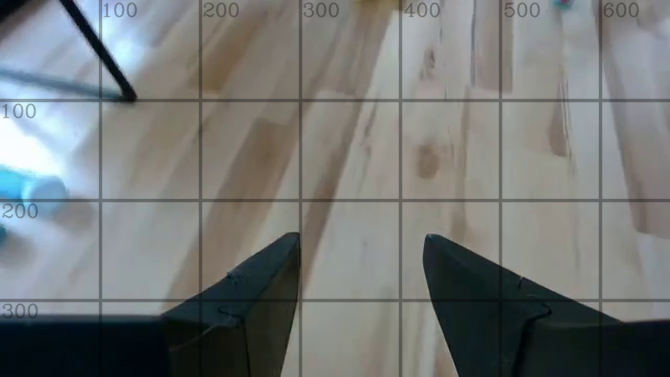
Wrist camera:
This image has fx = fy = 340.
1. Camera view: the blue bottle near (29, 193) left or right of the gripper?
Left.
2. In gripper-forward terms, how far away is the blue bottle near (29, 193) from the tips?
4.6 inches.
